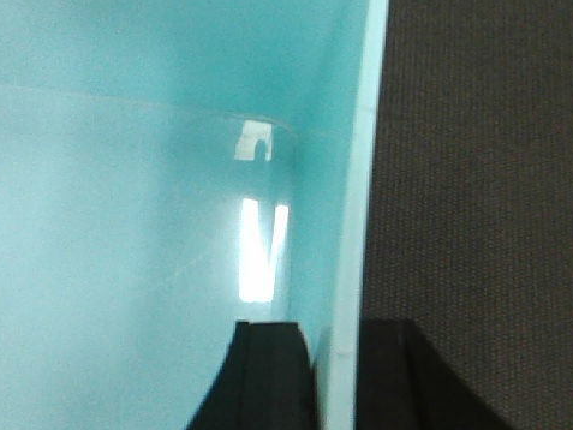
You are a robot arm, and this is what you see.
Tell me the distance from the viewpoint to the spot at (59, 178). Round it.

~0.22 m

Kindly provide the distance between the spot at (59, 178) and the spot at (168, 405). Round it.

~0.09 m

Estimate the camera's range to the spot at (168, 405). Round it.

~0.20 m

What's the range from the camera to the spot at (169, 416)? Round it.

~0.20 m

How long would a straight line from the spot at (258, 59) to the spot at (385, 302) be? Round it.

~0.10 m

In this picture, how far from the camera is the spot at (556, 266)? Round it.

~0.23 m

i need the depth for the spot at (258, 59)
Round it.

~0.20 m

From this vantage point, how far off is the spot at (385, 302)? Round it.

~0.22 m

